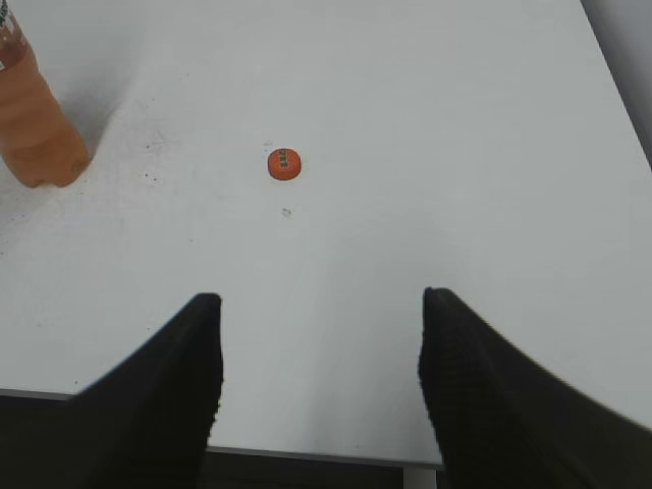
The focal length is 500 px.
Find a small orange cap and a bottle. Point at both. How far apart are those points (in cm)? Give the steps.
Small orange cap: at (283, 163), depth ≈ 43.6 cm
Bottle: at (44, 150), depth ≈ 40.5 cm
Offset across the image ≈ 18.9 cm
Depth offset = 43.6 - 40.5 = 3.1 cm
Straight-line distance = √(offset across the image² + depth offset²) = √(18.9² + 3.1²) = 19.2 cm
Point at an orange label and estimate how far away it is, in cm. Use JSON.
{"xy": [14, 45], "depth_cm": 34.7}
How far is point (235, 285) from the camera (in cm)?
37.7
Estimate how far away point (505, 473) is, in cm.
7.3
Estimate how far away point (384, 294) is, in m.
0.372
